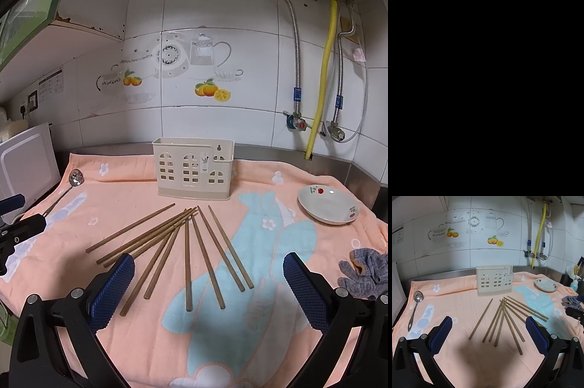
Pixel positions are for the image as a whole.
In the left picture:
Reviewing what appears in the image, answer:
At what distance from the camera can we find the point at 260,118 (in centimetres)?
46.9

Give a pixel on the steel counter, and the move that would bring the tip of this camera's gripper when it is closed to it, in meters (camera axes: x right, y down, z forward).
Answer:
(297, 155), offset (0.297, -0.162, 0.352)

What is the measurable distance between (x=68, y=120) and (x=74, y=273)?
57.4 cm

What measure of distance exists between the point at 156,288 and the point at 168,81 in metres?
0.508

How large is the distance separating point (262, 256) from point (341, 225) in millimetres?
240

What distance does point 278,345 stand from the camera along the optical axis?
15.7cm

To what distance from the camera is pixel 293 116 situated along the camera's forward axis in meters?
0.433

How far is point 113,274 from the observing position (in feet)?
0.264

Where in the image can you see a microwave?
[20, 167]

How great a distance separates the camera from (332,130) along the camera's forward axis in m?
0.397

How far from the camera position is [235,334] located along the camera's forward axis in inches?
7.14

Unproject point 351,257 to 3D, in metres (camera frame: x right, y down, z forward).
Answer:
(0.315, 0.124, 0.251)

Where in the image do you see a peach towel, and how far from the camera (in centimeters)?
(118, 194), 49.7 centimeters

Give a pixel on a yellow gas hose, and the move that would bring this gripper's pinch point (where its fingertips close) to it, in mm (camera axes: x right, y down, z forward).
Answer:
[323, 77], offset (321, -359, 196)

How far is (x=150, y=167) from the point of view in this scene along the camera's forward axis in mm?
541

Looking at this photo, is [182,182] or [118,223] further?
[182,182]

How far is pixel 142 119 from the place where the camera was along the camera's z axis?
52.2cm

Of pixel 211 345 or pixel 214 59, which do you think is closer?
pixel 211 345

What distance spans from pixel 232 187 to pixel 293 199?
179 millimetres

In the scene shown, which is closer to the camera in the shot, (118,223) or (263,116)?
(118,223)

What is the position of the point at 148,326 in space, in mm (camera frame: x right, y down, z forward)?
(-65, 176, 193)
